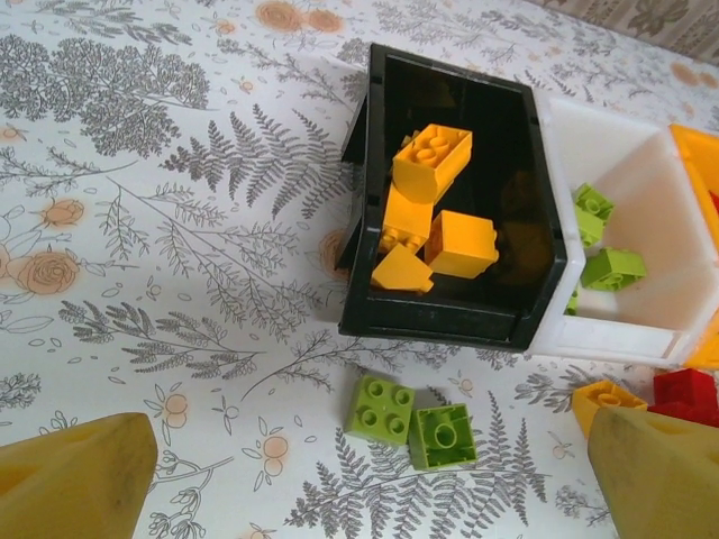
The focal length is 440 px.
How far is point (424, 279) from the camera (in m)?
0.269
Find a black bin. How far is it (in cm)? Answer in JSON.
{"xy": [492, 309], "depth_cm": 26.0}
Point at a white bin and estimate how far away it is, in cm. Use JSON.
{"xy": [653, 322], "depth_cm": 31.3}
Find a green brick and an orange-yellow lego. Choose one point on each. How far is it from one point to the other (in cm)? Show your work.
Green brick: at (380, 409), depth ≈ 24.1 cm
Orange-yellow lego: at (425, 167), depth ≈ 26.4 cm
Gap across the image ≈ 14.1 cm
Depth gap = 26.4 − 24.1 = 2.3 cm
Total distance = √(gap across the image² + depth gap²) = √(14.1² + 2.3²) = 14.3 cm
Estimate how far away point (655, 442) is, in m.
0.074
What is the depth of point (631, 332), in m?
0.284
